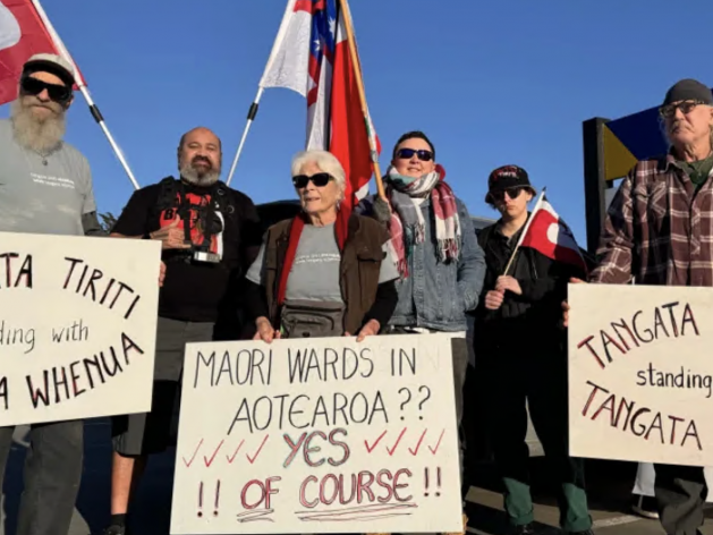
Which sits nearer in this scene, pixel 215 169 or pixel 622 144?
pixel 215 169

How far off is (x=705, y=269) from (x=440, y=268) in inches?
44.6

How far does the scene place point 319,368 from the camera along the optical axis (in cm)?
287

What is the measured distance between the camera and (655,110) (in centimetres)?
589

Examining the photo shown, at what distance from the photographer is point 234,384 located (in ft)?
9.48

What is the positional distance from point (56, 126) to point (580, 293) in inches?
85.6

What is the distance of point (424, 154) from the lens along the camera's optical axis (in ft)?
11.6

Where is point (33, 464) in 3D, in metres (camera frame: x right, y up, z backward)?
(-1.23, -0.75, -2.73)

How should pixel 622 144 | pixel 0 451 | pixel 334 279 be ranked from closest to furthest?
pixel 0 451 → pixel 334 279 → pixel 622 144

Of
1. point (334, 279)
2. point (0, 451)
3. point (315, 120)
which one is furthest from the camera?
point (315, 120)

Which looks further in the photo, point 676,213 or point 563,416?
point 563,416

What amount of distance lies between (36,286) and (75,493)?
82 centimetres

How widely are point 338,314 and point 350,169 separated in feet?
5.39

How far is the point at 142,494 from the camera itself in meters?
4.66

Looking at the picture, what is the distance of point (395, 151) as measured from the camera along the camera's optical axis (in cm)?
359

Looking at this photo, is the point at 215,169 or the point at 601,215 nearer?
the point at 215,169

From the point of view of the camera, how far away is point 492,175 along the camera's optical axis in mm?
3711

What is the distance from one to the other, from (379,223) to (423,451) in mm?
1027

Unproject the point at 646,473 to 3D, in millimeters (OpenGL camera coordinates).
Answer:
(1661, -1178, -4143)

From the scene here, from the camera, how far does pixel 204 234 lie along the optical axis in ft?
11.4

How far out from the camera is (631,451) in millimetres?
2691

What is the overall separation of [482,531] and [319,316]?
1.59 metres

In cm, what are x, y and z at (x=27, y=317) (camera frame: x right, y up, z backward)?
(-121, -19, -264)
